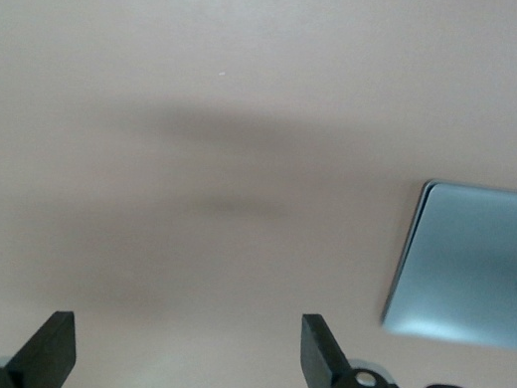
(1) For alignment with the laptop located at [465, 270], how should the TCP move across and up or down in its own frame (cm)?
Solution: 32.0 centimetres to the right / 8.1 centimetres down
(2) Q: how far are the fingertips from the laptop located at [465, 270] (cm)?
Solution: 44.6 centimetres
